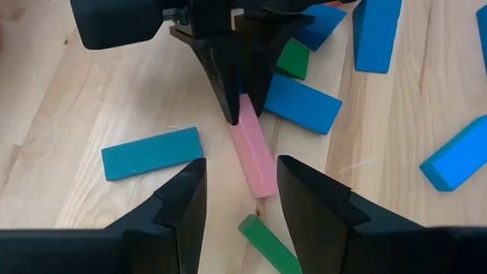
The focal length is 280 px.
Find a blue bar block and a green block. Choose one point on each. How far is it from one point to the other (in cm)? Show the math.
Blue bar block: at (169, 149), depth ≈ 20.6 cm
Green block: at (251, 227), depth ≈ 18.6 cm
Gap across the image ≈ 7.6 cm
Depth gap = 20.6 − 18.6 = 2.0 cm
Distance = √(gap across the image² + depth gap²) = √(7.6² + 2.0²) = 7.9 cm
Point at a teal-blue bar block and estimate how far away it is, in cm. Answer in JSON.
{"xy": [458, 159], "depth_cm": 21.6}
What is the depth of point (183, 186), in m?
0.08
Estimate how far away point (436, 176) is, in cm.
21.4
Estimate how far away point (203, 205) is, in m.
0.09
